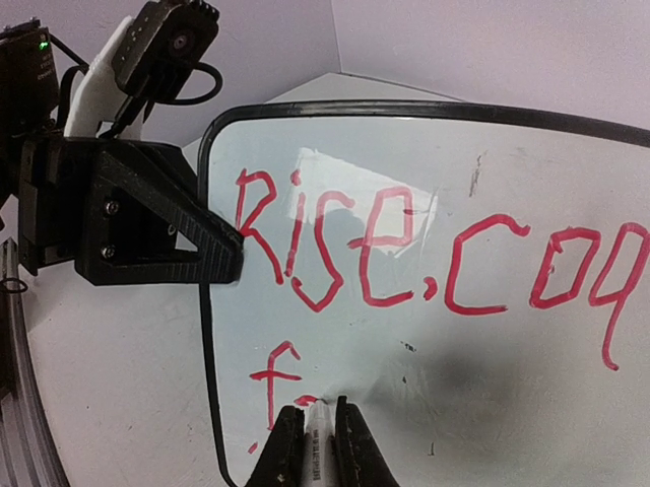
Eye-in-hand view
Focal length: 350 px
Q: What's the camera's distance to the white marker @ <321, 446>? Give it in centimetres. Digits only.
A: 7.6
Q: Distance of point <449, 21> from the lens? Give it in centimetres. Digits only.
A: 48.1
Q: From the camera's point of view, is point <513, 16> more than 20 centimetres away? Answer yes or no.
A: yes
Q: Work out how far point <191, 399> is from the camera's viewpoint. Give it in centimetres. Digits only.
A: 24.3
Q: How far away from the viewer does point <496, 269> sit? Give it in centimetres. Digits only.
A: 10.0
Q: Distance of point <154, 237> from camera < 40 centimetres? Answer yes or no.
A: yes
